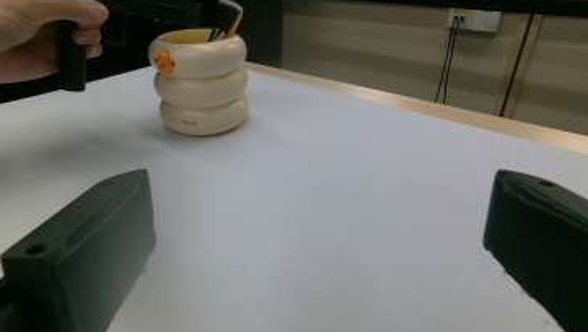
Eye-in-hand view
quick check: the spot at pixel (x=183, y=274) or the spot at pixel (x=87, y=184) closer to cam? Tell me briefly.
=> Looks like the spot at pixel (x=183, y=274).
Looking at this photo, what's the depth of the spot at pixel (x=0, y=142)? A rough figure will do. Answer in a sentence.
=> The spot at pixel (x=0, y=142) sits about 38 centimetres away.
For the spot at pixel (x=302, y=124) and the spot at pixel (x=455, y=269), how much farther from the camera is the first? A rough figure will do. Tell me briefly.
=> About 18 centimetres.
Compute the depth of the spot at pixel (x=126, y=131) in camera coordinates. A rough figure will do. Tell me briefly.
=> Approximately 40 centimetres.
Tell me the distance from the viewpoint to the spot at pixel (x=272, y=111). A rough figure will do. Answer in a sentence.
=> It's 44 centimetres away.
